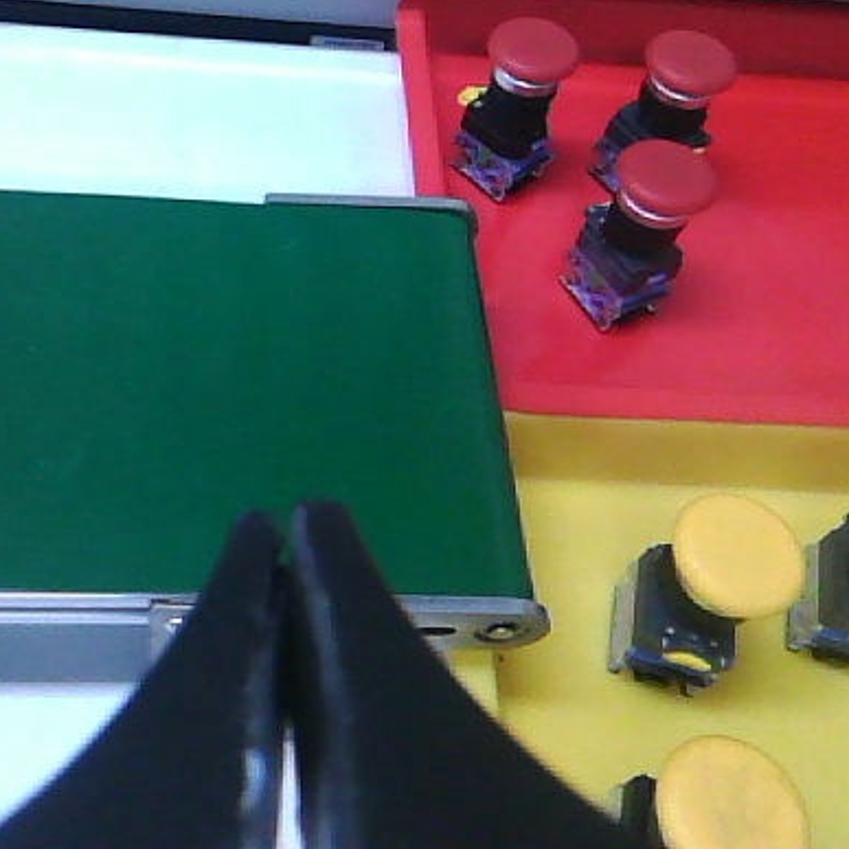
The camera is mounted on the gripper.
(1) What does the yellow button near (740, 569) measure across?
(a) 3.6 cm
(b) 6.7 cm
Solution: (a) 3.6 cm
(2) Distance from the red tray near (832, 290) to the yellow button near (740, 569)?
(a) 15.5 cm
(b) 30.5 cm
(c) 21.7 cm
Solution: (c) 21.7 cm
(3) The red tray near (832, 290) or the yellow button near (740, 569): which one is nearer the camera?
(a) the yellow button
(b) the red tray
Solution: (a) the yellow button
